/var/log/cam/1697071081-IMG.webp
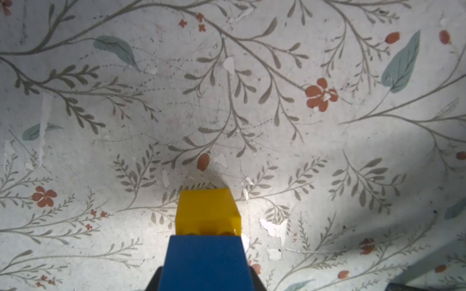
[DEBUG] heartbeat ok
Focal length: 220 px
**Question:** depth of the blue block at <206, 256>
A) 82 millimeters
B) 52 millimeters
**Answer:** A

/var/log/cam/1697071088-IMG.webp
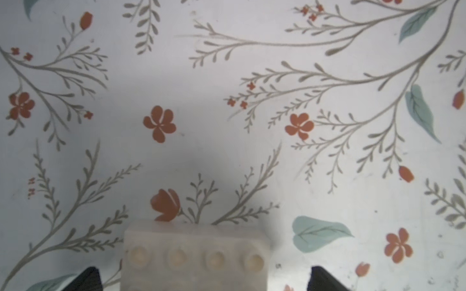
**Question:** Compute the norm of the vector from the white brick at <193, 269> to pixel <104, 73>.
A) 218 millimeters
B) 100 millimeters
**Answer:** B

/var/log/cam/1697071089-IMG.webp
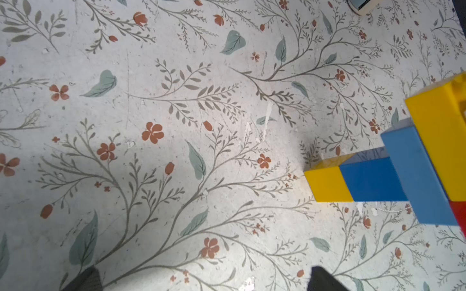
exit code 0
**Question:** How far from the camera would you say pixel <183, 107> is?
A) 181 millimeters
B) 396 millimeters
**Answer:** A

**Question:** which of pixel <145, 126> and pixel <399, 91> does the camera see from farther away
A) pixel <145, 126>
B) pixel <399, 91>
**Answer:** B

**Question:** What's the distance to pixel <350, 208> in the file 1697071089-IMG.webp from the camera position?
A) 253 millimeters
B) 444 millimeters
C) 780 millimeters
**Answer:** A

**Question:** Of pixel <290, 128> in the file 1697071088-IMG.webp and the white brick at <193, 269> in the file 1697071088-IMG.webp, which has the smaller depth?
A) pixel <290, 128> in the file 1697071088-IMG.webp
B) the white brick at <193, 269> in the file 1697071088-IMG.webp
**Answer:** B

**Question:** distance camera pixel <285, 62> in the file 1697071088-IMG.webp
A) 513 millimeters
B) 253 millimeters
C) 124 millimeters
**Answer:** C

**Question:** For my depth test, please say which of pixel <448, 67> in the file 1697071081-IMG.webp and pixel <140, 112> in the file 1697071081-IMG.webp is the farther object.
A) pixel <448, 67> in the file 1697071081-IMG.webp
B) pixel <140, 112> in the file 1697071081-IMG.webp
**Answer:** A

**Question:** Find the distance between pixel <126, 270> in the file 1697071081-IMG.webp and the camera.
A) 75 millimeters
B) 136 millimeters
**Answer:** B

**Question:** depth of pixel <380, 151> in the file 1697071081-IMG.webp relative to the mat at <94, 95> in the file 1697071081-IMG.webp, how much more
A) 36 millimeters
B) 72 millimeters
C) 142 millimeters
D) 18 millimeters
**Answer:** A

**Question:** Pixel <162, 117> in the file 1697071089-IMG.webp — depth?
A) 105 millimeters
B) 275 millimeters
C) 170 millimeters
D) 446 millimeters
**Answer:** C

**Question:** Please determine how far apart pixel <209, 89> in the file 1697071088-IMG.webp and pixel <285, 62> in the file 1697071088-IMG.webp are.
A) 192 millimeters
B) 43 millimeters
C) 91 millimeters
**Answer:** B

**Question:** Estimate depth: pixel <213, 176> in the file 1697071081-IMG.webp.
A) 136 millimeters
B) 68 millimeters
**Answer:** A

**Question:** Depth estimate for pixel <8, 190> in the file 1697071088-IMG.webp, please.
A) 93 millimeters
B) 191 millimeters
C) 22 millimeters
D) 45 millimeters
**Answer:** A

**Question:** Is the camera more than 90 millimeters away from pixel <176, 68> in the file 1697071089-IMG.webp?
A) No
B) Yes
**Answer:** B

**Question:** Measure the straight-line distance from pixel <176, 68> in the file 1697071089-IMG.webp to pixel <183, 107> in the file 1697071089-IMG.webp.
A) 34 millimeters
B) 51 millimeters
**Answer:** A

